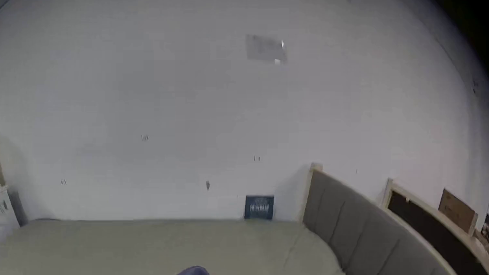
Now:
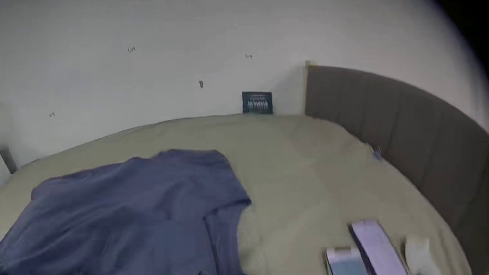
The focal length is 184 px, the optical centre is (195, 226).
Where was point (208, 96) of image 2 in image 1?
[212, 197]
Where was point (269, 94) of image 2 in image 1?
[272, 198]
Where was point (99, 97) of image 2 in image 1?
[111, 180]
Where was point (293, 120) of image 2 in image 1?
[289, 233]
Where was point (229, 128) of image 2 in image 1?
[227, 253]
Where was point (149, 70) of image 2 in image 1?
[160, 164]
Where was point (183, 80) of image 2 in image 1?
[192, 180]
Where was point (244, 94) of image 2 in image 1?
[247, 198]
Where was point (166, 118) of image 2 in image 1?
[171, 213]
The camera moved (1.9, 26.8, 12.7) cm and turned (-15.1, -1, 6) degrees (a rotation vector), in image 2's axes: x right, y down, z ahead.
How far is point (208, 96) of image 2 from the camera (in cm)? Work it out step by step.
In image 1: (212, 197)
Lens distortion: too large to triangulate
Depth ≈ 85.3 cm
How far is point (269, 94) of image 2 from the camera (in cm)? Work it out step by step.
In image 1: (272, 198)
Lens distortion: too large to triangulate
Depth ≈ 82.1 cm
